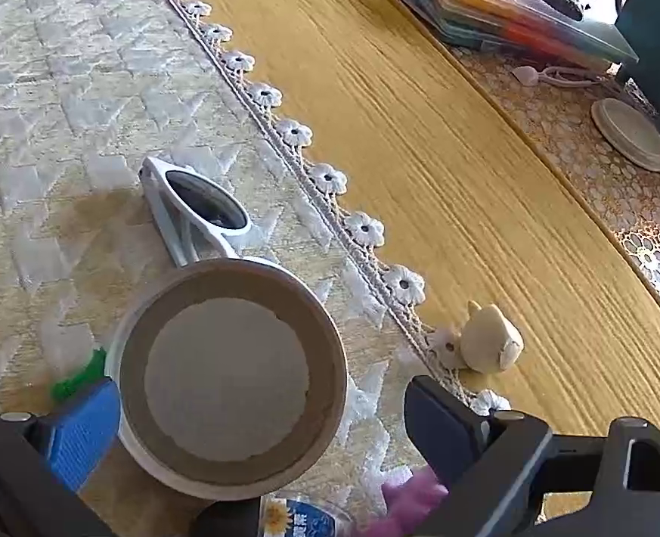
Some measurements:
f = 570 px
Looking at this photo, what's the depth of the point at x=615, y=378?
27.0 cm.
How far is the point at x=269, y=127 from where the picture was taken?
30.0 cm.
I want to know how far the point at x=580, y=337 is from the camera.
27.9 cm.
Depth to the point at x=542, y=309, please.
28.2 cm.
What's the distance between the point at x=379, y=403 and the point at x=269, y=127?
16.1 cm.
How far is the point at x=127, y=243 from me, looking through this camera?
23.2 cm.
